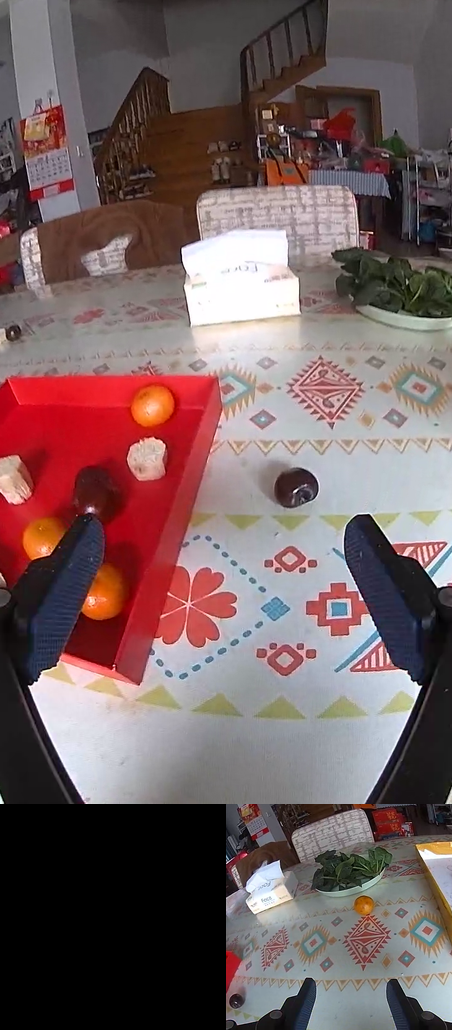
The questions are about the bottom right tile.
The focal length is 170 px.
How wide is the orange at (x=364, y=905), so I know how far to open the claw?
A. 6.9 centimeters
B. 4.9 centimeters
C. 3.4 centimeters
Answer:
C.
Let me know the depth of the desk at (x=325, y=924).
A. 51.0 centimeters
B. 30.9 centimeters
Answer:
B.
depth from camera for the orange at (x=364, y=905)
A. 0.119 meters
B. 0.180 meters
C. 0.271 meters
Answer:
C.
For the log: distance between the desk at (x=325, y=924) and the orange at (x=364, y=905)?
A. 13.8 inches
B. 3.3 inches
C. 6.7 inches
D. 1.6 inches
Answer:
B.
